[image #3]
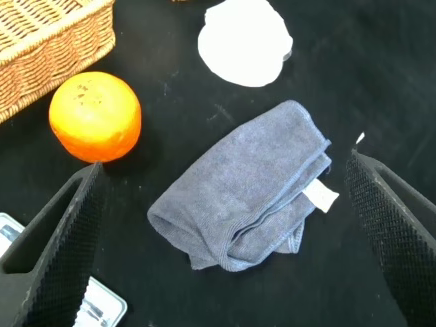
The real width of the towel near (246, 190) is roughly 120 mm.
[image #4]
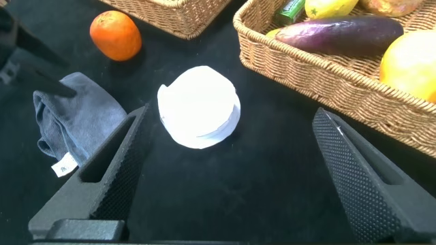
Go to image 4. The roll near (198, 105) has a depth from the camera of 272 mm.
